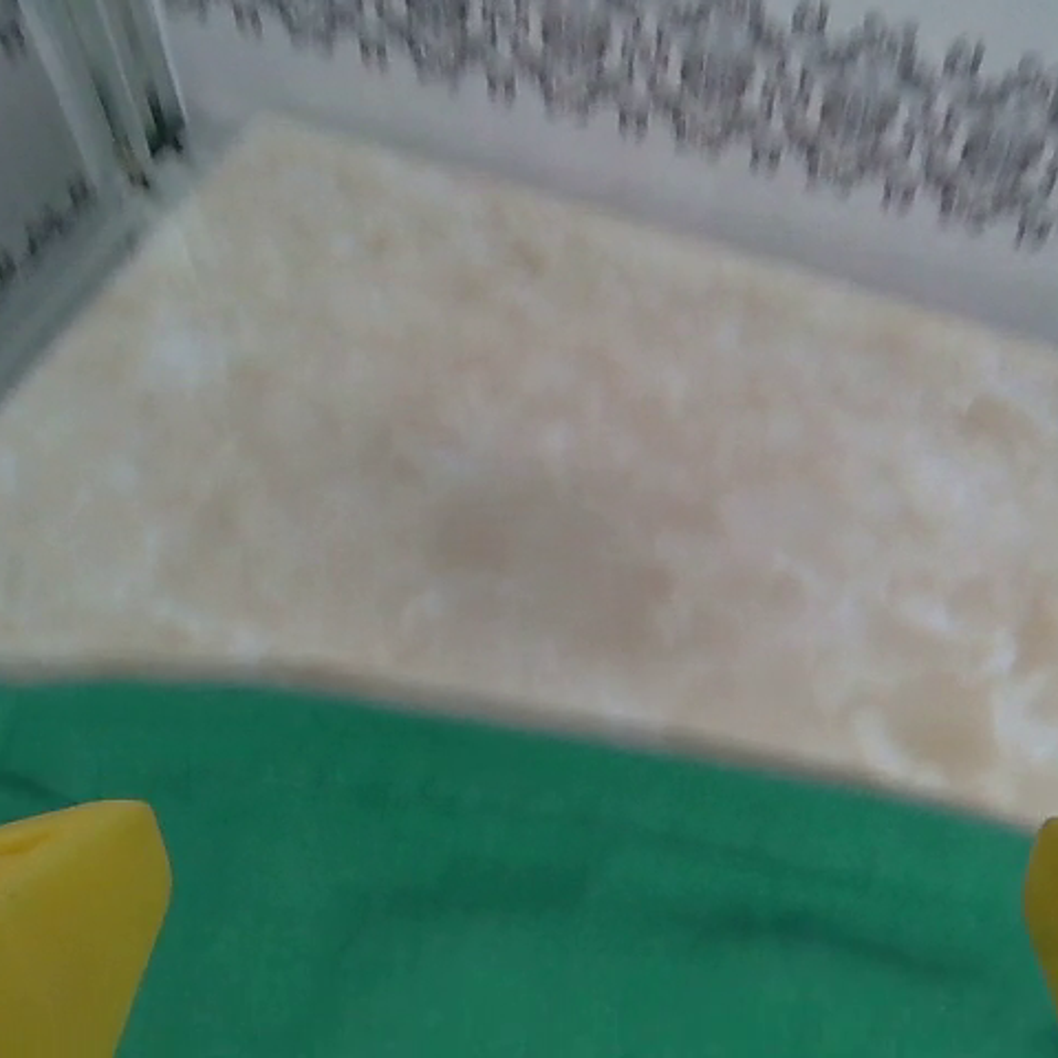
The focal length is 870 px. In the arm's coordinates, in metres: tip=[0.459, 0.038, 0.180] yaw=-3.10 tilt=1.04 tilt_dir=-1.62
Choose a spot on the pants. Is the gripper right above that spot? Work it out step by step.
Pants: pixel (563, 882)
Where the gripper would land: (503, 994)
Offset right in the picture ≈ 0.015 m
Offset up in the picture ≈ 0.028 m
Picture right, in the arm's axes = (cos(yaw), sin(yaw)) = (cos(-3.10), sin(-3.10)) = (-0.999, -0.042)
Picture up, in the arm's axes = (-sin(yaw), cos(yaw)) = (0.042, -0.999)
Move = offset right × picture right + offset up × picture up = 0.015 × (-0.999, -0.042) + 0.028 × (0.042, -0.999) = (-0.014, -0.029) m
Goal = tip + move = (0.459, 0.038) + (-0.014, -0.029) = (0.445, 0.009) m
Length of the move = √((-0.014)² + (-0.029)²) = 0.032 m
Lined up (within 0.02 m)? 0.032 ≥ 0.02, so no
